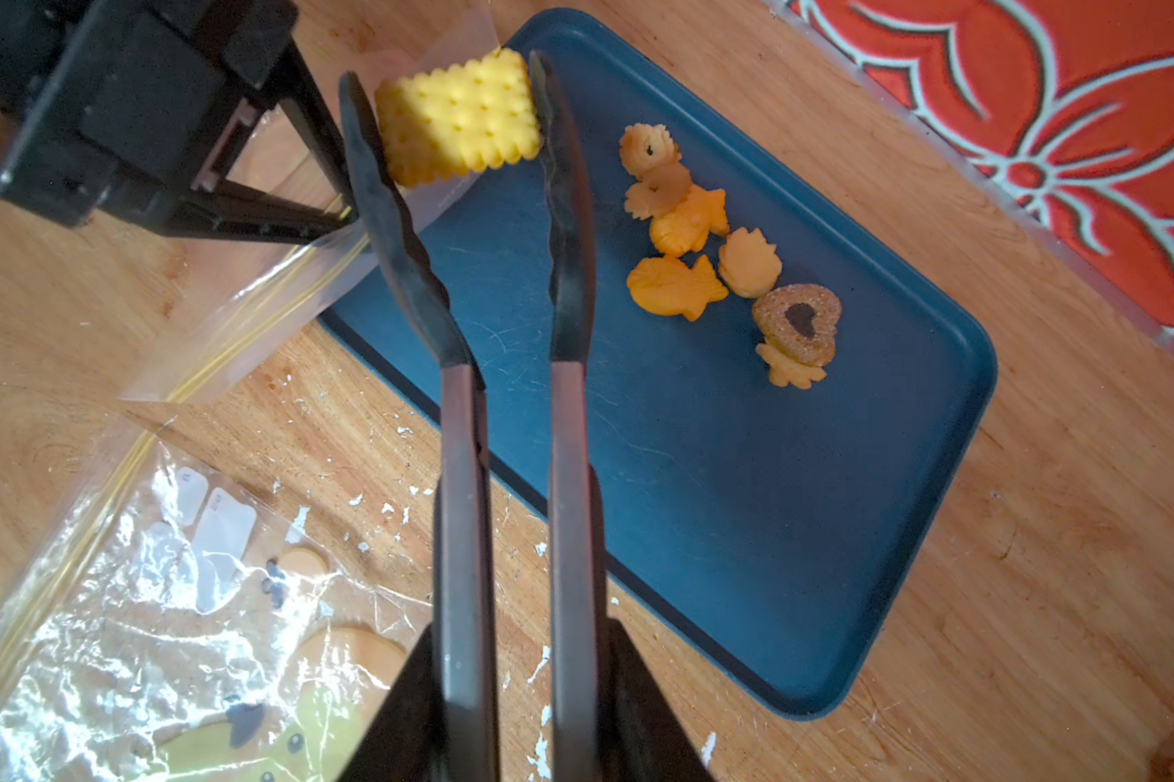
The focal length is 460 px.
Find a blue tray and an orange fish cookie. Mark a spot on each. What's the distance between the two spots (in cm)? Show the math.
Blue tray: at (774, 494), depth ≈ 28.1 cm
Orange fish cookie: at (673, 288), depth ≈ 27.8 cm
Offset across the image ≈ 13.2 cm
Depth offset = 28.1 - 27.8 = 0.3 cm
Distance = sqrt(offset across the image^2 + depth offset^2) = sqrt(13.2^2 + 0.3^2) = 13.2 cm
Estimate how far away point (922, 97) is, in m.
0.36
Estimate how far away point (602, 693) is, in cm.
6.9
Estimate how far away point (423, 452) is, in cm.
27.0
